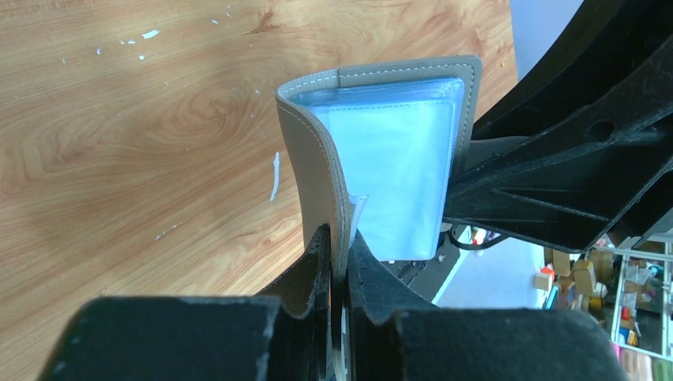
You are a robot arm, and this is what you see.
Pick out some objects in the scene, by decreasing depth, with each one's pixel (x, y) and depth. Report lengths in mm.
1. cardboard box: [564, 283], 4018 mm
2. cardboard box: [542, 281], 784 mm

